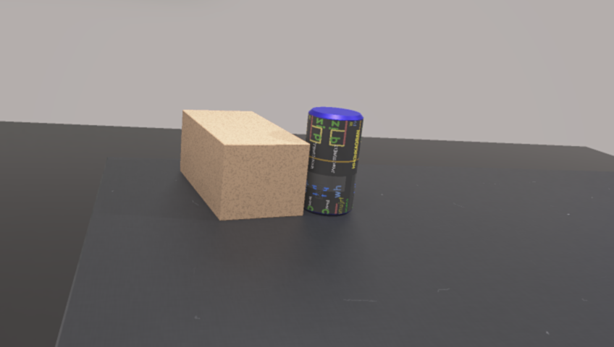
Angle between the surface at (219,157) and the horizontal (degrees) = 90
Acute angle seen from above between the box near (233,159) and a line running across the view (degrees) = 65
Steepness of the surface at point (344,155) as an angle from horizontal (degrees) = 90
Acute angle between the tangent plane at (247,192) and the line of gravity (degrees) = 0
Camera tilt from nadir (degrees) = 75
